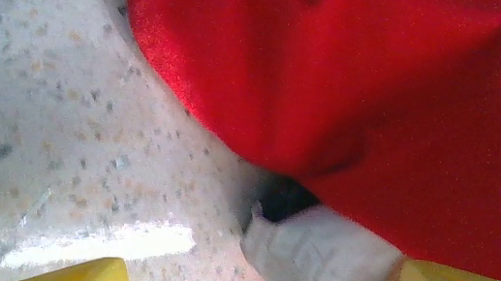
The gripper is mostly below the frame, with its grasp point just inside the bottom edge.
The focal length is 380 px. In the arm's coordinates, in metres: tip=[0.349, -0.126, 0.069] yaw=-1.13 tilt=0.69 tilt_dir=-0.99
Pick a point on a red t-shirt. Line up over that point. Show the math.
Red t-shirt: pixel (384, 73)
Going straight down, the gripper lands at: (165, 192)
Error right in the image ≈ 0.063 m
Error up in the image ≈ 0.040 m
Image right, in the arm's axes = (cos(yaw), sin(yaw)) = (cos(-1.13), sin(-1.13)) = (0.427, -0.904)
Image up, in the arm's axes = (-sin(yaw), cos(yaw)) = (0.904, 0.427)
Move = error right × image right + error up × image up = 0.063 × (0.427, -0.904) + 0.040 × (0.904, 0.427) = (0.063, -0.040) m
Goal = tip + move = (0.349, -0.126) + (0.063, -0.040) = (0.412, -0.166) m
Length of the move = √(0.063² + (-0.040)²) = 0.075 m
Lined up already (within 0.02 m)? 0.075 ≥ 0.02, so no
